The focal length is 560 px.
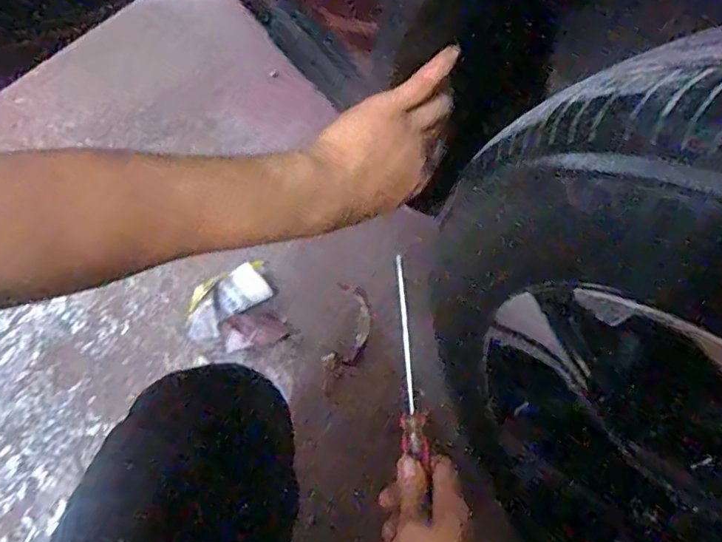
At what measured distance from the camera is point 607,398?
40.9cm

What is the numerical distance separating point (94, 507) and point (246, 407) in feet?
0.432

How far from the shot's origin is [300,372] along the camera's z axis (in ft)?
2.967

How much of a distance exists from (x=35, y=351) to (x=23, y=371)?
33 mm

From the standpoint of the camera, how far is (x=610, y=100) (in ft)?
1.337

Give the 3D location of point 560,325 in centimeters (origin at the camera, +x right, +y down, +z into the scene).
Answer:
(16.1, 4.4, 43.6)

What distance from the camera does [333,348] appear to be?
36.39 inches

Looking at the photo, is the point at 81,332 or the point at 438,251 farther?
the point at 81,332

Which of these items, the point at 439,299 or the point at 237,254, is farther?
the point at 237,254

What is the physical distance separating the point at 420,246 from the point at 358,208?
10.3cm

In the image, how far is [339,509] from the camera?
0.480 meters

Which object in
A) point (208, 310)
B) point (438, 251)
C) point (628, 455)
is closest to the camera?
point (628, 455)

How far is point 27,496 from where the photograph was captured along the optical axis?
83.0cm

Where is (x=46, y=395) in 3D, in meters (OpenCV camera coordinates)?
(-0.470, 0.186, 0.909)

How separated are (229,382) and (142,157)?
0.239 metres

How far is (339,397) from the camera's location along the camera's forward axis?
0.882 meters

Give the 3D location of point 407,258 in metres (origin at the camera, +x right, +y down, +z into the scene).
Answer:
(0.043, -0.011, 0.492)

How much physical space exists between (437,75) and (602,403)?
275 millimetres

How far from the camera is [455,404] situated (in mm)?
473

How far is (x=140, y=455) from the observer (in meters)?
0.486

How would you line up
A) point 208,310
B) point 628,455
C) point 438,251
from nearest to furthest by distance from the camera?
point 628,455 → point 438,251 → point 208,310

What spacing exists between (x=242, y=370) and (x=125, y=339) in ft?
1.659

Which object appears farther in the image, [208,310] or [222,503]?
[208,310]
